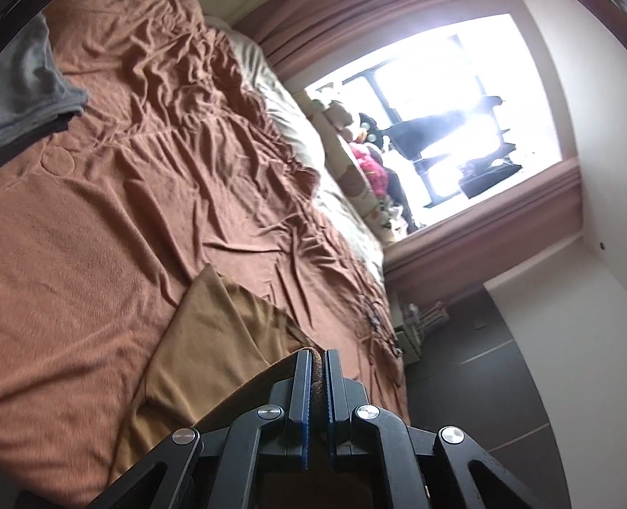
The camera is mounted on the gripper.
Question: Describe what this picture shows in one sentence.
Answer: A gripper holds part of a brown cloth over a bed with a rumpled cover, in a room with a bright window and pinkish curtains.

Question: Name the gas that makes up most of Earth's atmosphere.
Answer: Nitrogen

Question: Is the distance from the camera to the bed at 88,243 smaller than the distance from the camera to the point at 222,333? Yes or no?
Answer: yes

Question: Which object lies further away from the lens, the spot at pixel 422,164 or the spot at pixel 244,140?
Answer: spot at pixel 422,164

Question: I want to know how far the spot at pixel 295,150 is from the camera. Measure in centimetres. Digits only.
Answer: 99.8

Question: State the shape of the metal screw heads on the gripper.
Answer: They are round.

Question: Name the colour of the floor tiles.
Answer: Dark grey

